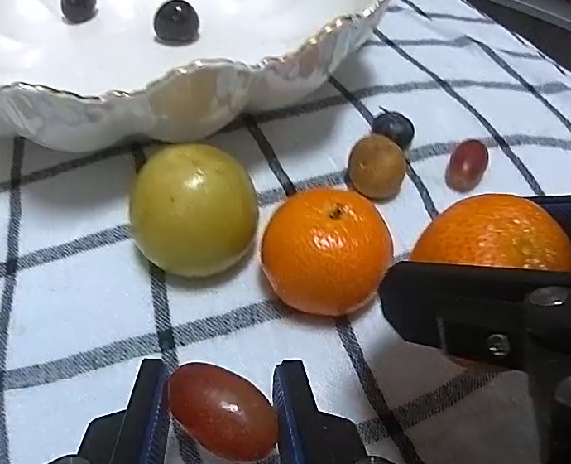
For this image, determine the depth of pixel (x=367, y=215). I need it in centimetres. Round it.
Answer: 17 centimetres
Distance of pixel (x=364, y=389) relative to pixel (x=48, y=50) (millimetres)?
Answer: 276 millimetres
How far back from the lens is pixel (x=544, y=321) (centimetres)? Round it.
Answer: 7 centimetres
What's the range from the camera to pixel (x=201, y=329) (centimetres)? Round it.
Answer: 18 centimetres
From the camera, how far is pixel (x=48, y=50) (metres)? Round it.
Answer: 0.29 metres
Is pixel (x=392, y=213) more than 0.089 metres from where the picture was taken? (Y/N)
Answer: Y
